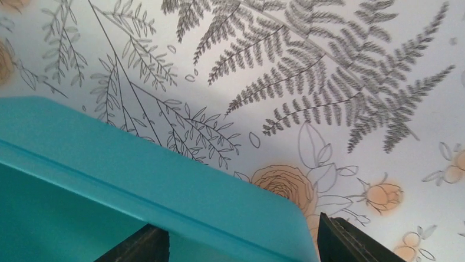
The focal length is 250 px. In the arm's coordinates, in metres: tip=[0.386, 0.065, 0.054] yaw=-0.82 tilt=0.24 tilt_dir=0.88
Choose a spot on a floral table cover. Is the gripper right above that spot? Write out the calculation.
Floral table cover: at (320, 95)
Where the gripper would land: (248, 233)
Offset right in the picture ~ 0.036 m
Offset up in the picture ~ 0.050 m
Picture right, in the arm's axes = (cos(yaw), sin(yaw)) = (cos(-0.82), sin(-0.82)) = (0.682, -0.731)
Picture up, in the arm's axes = (-sin(yaw), cos(yaw)) = (0.731, 0.682)
Move = offset right * picture right + offset up * picture up = 0.036 * (0.682, -0.731) + 0.050 * (0.731, 0.682) = (0.061, 0.008) m
Goal = tip + move = (0.386, 0.065) + (0.061, 0.008) = (0.447, 0.073) m
Length of the move = sqrt(0.061**2 + 0.008**2) = 0.062 m
Lined up (within 0.02 m)? 0.062 >= 0.02, so no
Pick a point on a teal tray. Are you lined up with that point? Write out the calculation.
Teal tray: at (88, 183)
Where the gripper would land: (248, 233)
Offset right in the picture ~ -0.054 m
Offset up in the picture ~ 0.023 m
Picture right, in the arm's axes = (cos(yaw), sin(yaw)) = (cos(-0.82), sin(-0.82)) = (0.682, -0.731)
Picture up, in the arm's axes = (-sin(yaw), cos(yaw)) = (0.731, 0.682)
Move = offset right * picture right + offset up * picture up = -0.054 * (0.682, -0.731) + 0.023 * (0.731, 0.682) = (-0.020, 0.055) m
Goal = tip + move = (0.386, 0.065) + (-0.020, 0.055) = (0.366, 0.120) m
Length of the move = sqrt((-0.020)**2 + 0.055**2) = 0.059 m
Lined up (within 0.02 m)? 0.059 >= 0.02, so no
